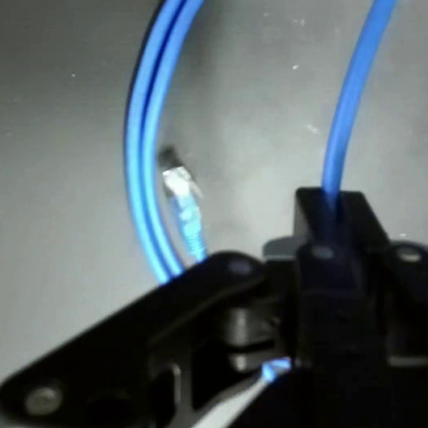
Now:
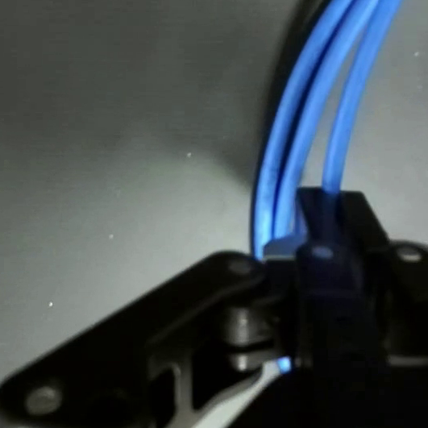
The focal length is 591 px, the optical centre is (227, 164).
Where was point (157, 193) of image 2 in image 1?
[44, 108]
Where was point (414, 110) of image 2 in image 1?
[264, 62]
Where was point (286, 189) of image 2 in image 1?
[147, 113]
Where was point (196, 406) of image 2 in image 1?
on the gripper
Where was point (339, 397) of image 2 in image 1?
on the gripper
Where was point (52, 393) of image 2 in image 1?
on the gripper
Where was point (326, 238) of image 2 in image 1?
on the gripper
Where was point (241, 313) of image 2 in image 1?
on the gripper
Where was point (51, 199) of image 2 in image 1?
out of view
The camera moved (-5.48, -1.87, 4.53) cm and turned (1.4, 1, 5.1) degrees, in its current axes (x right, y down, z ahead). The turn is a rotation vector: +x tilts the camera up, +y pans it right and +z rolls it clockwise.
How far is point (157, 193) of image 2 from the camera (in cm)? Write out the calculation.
Same point in image 1: (44, 108)
Lens distortion: small
Without the rotation = (44, 108) rotated by (-1.4, -1, -5.1) degrees = (29, 139)
Parallax in x = 29 - 157 = -128 px
Pixels from centre = 29 - 227 = -198 px
Depth = (focal length * move right - pixels from centre * move ahead) / parallax = (591 * (-5.48) - (-198) * 4.53) / (-128) = (-3238.68 - (-896.94)) / (-128) = -2341.74 / (-128) = 18.3 cm
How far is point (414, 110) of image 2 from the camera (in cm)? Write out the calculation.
Same point in image 1: (264, 62)
Lens distortion: small
Without the rotation = (264, 62) rotated by (-1.4, -1, -5.1) degrees = (245, 74)
Parallax in x = 245 - 414 = -169 px
Pixels from centre = 245 - 227 = 18 px
Depth = (focal length * move right - pixels from centre * move ahead) / parallax = (591 * (-5.48) - 18 * 4.53) / (-169) = (-3238.68 - 81.54) / (-169) = -3320.22 / (-169) = 19.6 cm
